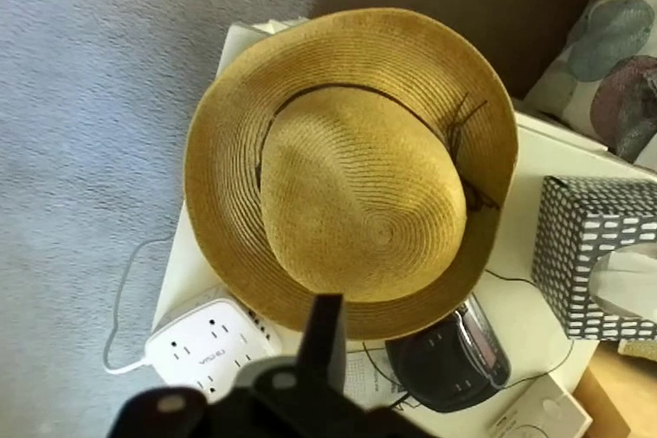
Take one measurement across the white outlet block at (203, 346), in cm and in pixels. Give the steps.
True span ≈ 11.8 cm
Edge pixels: (162, 378), (252, 310)
Span in pixels = √((252 - 162)² + (378 - 310)²) = 113 px
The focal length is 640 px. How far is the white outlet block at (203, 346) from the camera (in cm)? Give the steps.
Depth = focal length · true span / span in pixels = 640 · 11.8 / 113 = 66.8 cm
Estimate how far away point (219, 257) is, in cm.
60.5
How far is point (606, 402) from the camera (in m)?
0.700
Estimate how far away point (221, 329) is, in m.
0.627
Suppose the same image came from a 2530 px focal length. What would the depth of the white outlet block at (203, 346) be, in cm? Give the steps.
Depth = focal length · true span / span in pixels = 2530 · 11.8 / 113 = 264.2 cm
